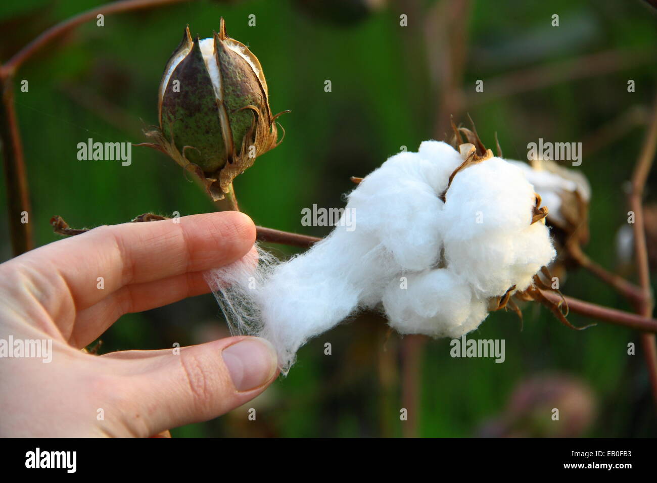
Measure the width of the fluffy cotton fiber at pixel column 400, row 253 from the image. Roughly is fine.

5 cm

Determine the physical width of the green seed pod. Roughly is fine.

4 cm

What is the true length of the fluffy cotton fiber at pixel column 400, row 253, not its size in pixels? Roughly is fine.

10 cm

